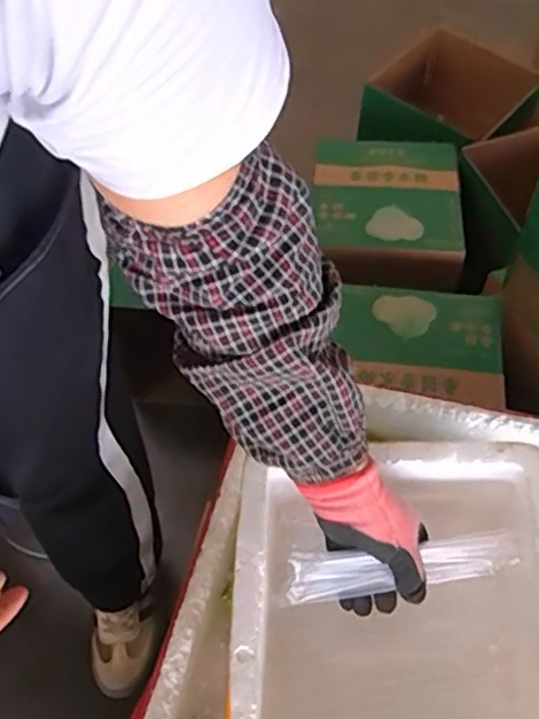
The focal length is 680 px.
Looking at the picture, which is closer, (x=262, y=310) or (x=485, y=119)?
(x=262, y=310)

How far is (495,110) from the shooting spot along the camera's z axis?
144.4 centimetres

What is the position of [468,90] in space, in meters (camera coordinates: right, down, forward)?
(0.436, -0.591, 1.485)

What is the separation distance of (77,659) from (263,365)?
90.6 cm

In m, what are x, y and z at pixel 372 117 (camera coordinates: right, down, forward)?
(0.212, -0.500, 1.404)

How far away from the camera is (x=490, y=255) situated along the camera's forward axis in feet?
3.816

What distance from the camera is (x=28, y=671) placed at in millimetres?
1075

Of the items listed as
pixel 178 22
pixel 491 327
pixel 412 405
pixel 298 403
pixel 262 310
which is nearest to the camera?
pixel 178 22

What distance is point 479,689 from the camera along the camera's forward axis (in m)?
0.566

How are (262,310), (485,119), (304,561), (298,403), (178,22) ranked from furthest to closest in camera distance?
1. (485,119)
2. (304,561)
3. (298,403)
4. (262,310)
5. (178,22)

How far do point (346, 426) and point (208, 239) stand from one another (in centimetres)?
17.3

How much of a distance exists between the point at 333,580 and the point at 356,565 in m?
0.022

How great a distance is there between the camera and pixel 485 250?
3.842 ft

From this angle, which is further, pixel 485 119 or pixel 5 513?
pixel 485 119

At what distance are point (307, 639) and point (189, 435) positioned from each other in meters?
0.610

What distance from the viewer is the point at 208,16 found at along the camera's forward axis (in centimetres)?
23.9

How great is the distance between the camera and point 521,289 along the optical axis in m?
1.020

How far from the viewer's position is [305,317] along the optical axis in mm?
431

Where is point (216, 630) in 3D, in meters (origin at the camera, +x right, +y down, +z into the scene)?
(-0.054, 0.275, 0.685)

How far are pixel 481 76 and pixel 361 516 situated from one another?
127.7cm

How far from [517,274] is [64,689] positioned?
963 mm

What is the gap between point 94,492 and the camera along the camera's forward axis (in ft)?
2.580

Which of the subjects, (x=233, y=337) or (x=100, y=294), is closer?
(x=233, y=337)
